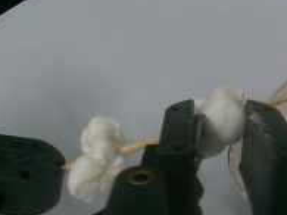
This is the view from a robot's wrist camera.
- What distance is there between the surface at <164, 153> and the surface at <11, 208> in cm? No need to be exact.
- The distance from the surface at <164, 153> to the surface at <11, 208> is 7 cm.
- The surface at <11, 208> vs the surface at <53, 68>, which is nearer the lens?
- Comparing how far the surface at <11, 208> and the surface at <53, 68> are from the camera, the nearer is the surface at <11, 208>.
- Report the depth value at the surface at <258, 13>. (Unit: cm) No need to be exact.
- The distance between the lens and the surface at <258, 13> is 25 cm.
- Which lies at the greater depth: the surface at <217, 174> or the surface at <180, 64>?
- Out of the surface at <217, 174> and the surface at <180, 64>, the one further from the camera is the surface at <180, 64>.
